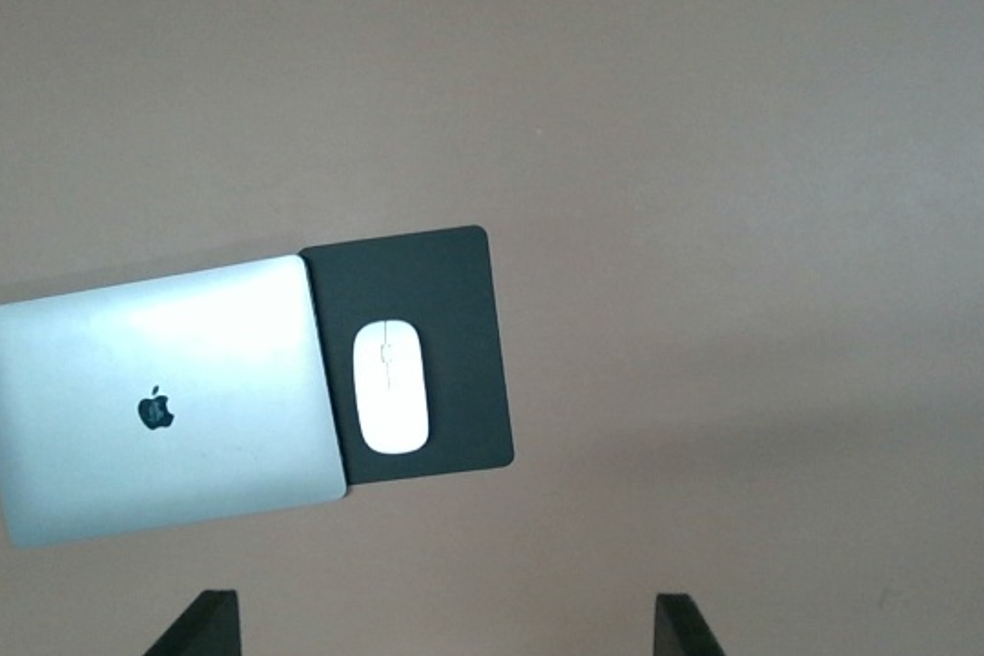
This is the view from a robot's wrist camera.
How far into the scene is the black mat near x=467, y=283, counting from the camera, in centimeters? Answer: Roughly 59.8 cm.
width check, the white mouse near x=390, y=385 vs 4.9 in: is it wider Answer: Nope
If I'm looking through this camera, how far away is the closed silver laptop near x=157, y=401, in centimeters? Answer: Depth: 60.0 cm.
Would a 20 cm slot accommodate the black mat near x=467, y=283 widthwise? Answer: Yep
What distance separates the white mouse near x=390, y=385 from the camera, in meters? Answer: It's about 0.588 m away.
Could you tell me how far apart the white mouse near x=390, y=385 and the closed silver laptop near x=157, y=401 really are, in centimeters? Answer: That's roughly 20.2 cm.
